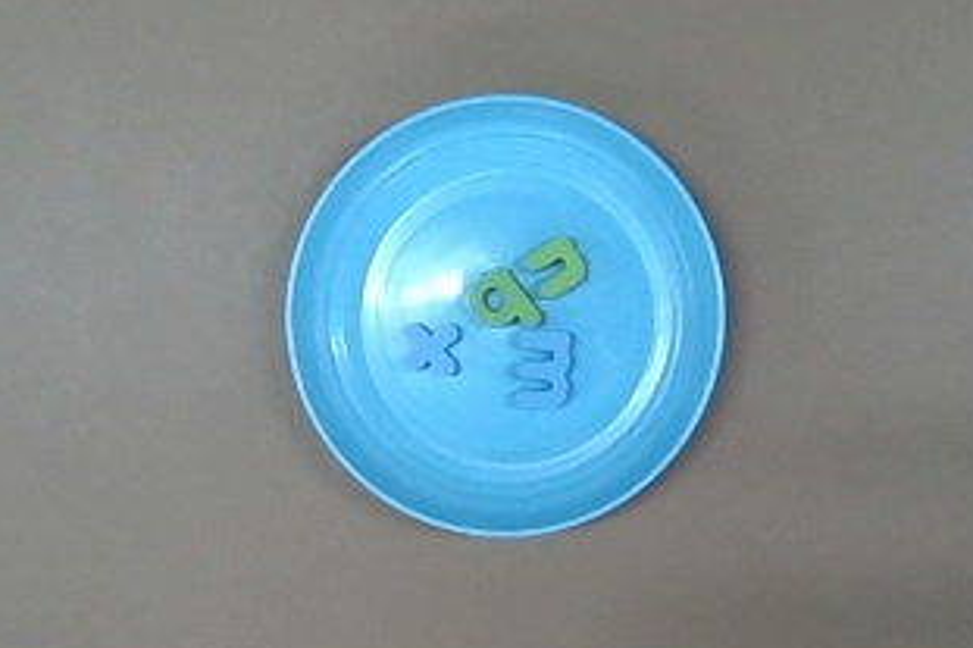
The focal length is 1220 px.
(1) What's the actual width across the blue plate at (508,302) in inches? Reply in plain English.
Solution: The span of the blue plate at (508,302) from edge to edge is 7.8 inches.
